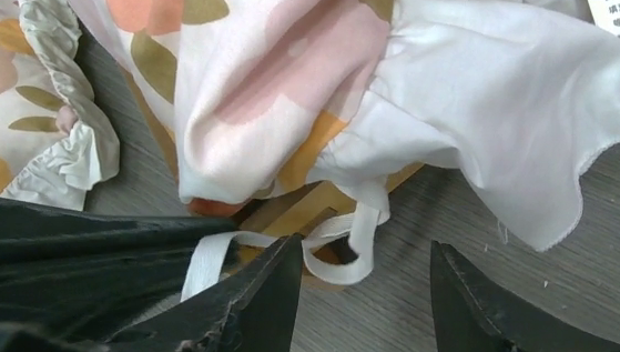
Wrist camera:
Estimate how far from the lens the point at x=268, y=84 is.
A: 13.5 cm B: 23.3 cm
A
Depth of the point at x=196, y=98 from the viewer?
A: 2.3 cm B: 13.8 cm C: 7.6 cm D: 4.2 cm
B
Find the distance between the point at x=268, y=84 and the point at x=196, y=98.
A: 2.0 cm B: 0.2 cm C: 1.0 cm D: 0.5 cm
A
